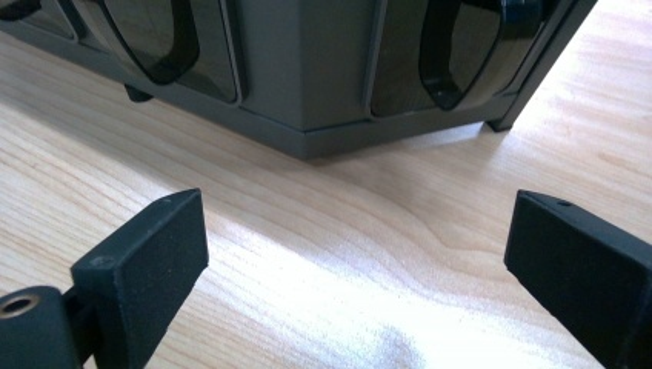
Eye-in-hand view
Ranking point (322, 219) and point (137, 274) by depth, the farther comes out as point (322, 219).
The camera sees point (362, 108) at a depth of 15 centimeters.
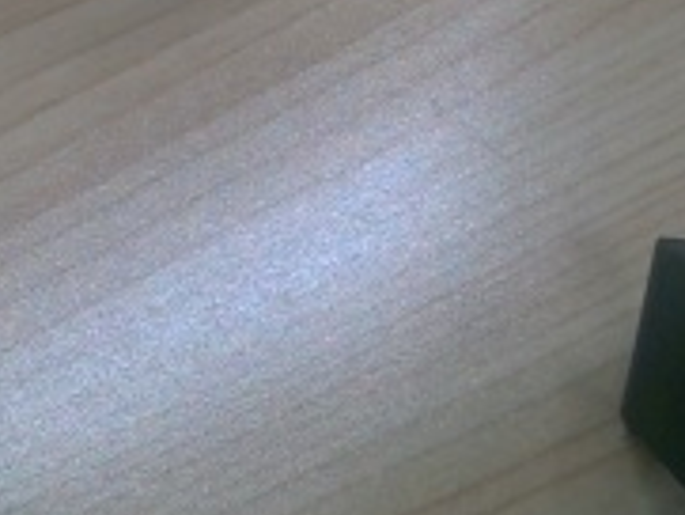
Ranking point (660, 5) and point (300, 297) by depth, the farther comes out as point (660, 5).
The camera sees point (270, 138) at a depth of 14 centimeters.
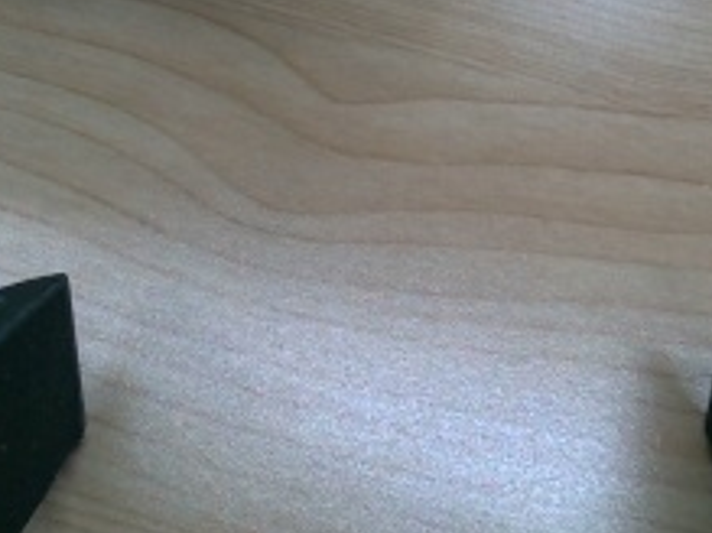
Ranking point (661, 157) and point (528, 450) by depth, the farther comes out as point (661, 157).
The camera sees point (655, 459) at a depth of 12 centimeters.
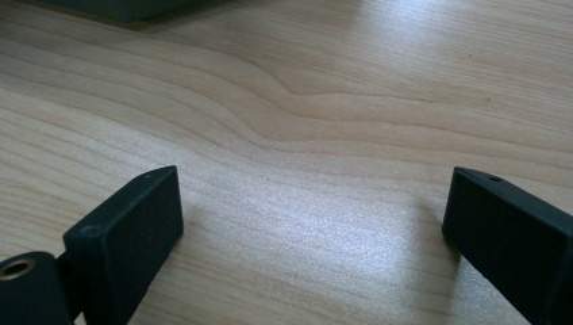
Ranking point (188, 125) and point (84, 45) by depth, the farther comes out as point (84, 45).
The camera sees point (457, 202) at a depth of 8 centimeters.
